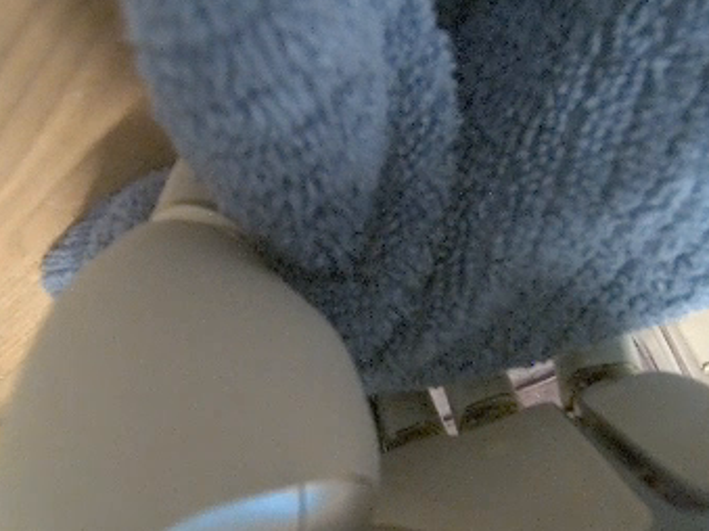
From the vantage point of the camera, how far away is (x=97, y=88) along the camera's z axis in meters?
0.103

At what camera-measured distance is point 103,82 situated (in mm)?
102

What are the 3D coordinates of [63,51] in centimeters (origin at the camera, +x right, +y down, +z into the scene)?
(-5.6, -3.7, 9.3)

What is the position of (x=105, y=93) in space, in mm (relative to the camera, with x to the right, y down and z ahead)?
(-54, -34, 104)

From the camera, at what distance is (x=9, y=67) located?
9.3 cm

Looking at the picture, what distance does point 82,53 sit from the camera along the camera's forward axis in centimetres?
9.5

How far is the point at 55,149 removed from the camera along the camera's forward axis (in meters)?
0.114

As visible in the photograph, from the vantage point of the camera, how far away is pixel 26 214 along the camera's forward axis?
0.428 feet

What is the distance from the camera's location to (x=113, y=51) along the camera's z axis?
0.316 feet

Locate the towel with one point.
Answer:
[605, 113]

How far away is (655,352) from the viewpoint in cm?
42.1
